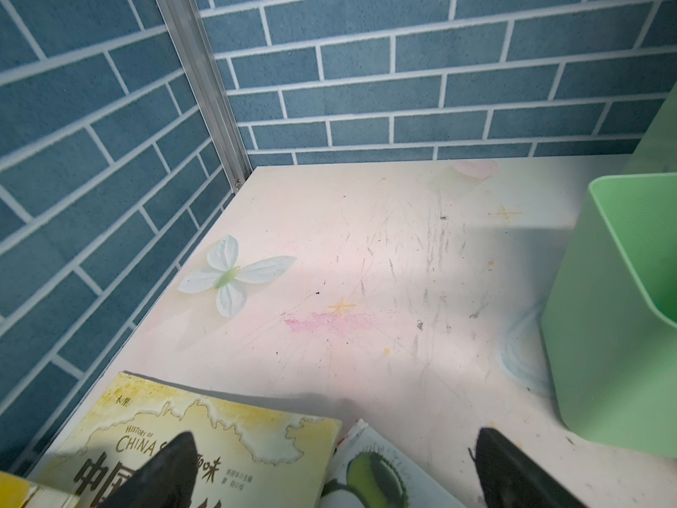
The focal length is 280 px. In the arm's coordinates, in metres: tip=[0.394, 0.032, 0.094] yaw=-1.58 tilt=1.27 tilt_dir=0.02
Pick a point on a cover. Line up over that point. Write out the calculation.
Cover: pixel (394, 484)
Where the gripper would land: (349, 502)
Error right in the image ≈ 0.026 m
Error up in the image ≈ 0.005 m
Image right, in the arm's axes = (cos(yaw), sin(yaw)) = (cos(-1.58), sin(-1.58)) = (-0.009, -1.000)
Image up, in the arm's axes = (-sin(yaw), cos(yaw)) = (1.000, -0.009)
Move = error right × image right + error up × image up = 0.026 × (-0.009, -1.000) + 0.005 × (1.000, -0.009) = (0.005, -0.026) m
New position = tip + move = (0.394, 0.032) + (0.005, -0.026) = (0.399, 0.006) m
Distance to move = √(0.005² + (-0.026)²) = 0.026 m
Lined up already (within 0.02 m)? 0.026 ≥ 0.02, so no
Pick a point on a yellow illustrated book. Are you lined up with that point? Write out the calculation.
Yellow illustrated book: pixel (265, 450)
Where the gripper would land: (349, 502)
Error right in the image ≈ -0.048 m
Error up in the image ≈ 0.024 m
Image right, in the arm's axes = (cos(yaw), sin(yaw)) = (cos(-1.58), sin(-1.58)) = (-0.009, -1.000)
Image up, in the arm's axes = (-sin(yaw), cos(yaw)) = (1.000, -0.009)
Move = error right × image right + error up × image up = -0.048 × (-0.009, -1.000) + 0.024 × (1.000, -0.009) = (0.024, 0.048) m
New position = tip + move = (0.394, 0.032) + (0.024, 0.048) = (0.418, 0.080) m
Distance to move = √(0.024² + 0.048²) = 0.054 m
Lined up (within 0.02 m)? 0.054 ≥ 0.02, so no
